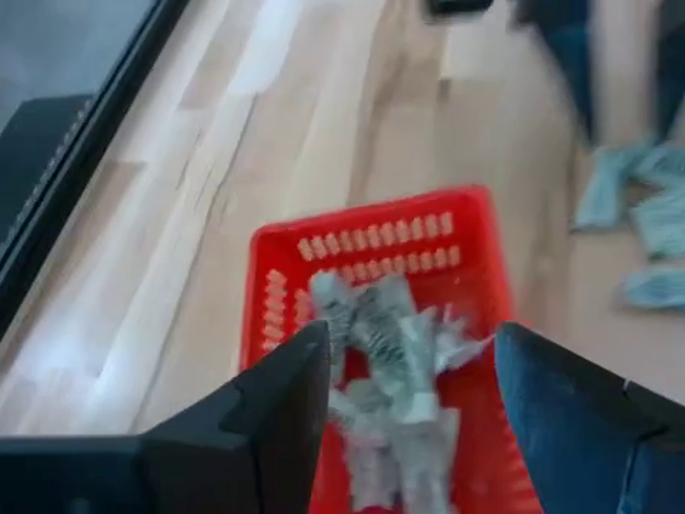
Give me the range from the camera to point (508,469). No need to be exact. Tell me briefly.
=> I'd say 191mm.
Tell me how far into the scene point (547,163) sits, measured from the camera. No need to be exact. Tell me briefly.
=> Point (547,163) sits about 255mm away.
From the camera's point of view, is point (0,46) or point (173,100) farther away? Tell me briefly.
=> Probably point (0,46).
